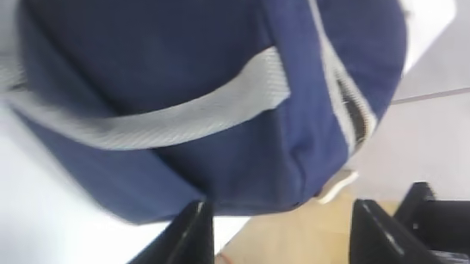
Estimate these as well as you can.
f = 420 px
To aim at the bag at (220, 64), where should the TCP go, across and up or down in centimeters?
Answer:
2.5 left; 3.2 up
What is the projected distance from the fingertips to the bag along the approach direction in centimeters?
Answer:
6.8
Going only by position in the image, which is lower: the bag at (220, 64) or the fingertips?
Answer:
the fingertips
